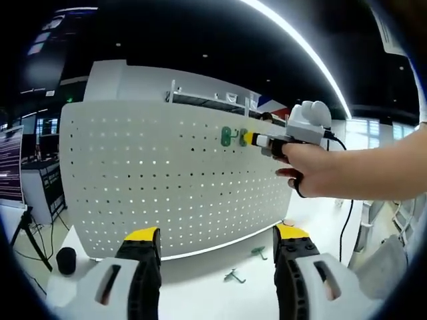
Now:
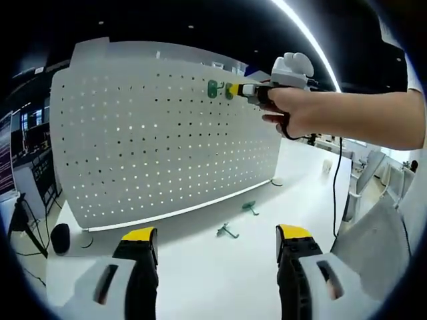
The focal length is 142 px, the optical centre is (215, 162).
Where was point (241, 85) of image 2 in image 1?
[256, 134]
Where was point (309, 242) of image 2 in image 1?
on the gripper
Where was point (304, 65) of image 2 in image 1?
[323, 116]
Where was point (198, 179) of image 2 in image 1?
[209, 225]
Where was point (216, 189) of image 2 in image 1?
[227, 233]
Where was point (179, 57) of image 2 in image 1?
[194, 86]
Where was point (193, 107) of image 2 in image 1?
[207, 157]
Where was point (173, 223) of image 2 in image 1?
[182, 264]
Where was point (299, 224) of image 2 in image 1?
hidden
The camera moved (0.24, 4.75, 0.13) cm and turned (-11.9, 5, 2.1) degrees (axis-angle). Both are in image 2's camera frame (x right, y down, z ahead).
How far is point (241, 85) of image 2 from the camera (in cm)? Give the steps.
Match in image 1: (256, 134)
Lens distortion: too large to triangulate
Depth ≈ 26.2 cm
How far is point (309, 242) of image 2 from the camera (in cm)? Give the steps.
Match in image 1: it moves with the camera, so can't triangulate
Depth ≈ 6.9 cm
